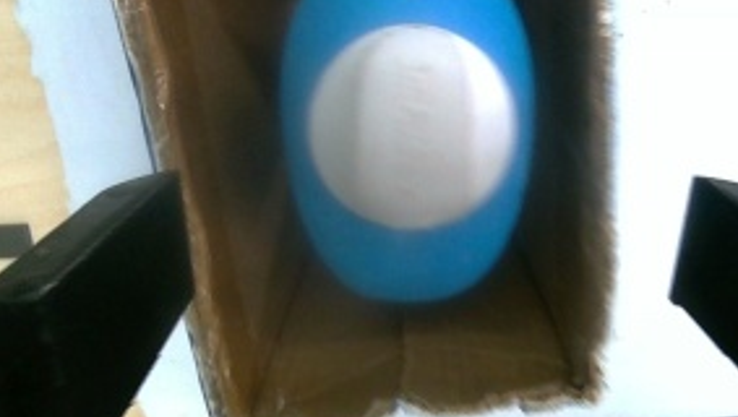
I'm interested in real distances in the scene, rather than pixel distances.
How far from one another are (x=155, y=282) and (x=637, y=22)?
25.4cm

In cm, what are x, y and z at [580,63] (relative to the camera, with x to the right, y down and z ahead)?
(4.5, -3.1, 11.7)

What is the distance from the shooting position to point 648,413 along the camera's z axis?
0.325 m

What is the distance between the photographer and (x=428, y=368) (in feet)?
0.499

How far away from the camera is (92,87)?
0.959ft

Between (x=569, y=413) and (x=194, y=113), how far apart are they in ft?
0.927

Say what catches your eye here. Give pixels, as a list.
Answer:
- blurred bottle [410, 115]

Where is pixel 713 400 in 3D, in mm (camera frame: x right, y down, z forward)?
(194, 108, 320)

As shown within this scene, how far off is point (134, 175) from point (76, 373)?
10.16 inches

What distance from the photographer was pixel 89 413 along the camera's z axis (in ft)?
0.238

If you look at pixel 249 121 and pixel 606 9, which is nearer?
pixel 606 9

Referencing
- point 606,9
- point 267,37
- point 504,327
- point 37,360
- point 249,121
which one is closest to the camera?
point 37,360

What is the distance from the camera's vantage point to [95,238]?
2.94 inches

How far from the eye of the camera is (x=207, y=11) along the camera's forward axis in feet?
0.504

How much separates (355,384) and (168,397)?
0.228m

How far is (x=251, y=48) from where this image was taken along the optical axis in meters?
0.194

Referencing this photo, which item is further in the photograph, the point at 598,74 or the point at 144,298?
the point at 598,74

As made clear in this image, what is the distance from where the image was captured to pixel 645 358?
314 millimetres
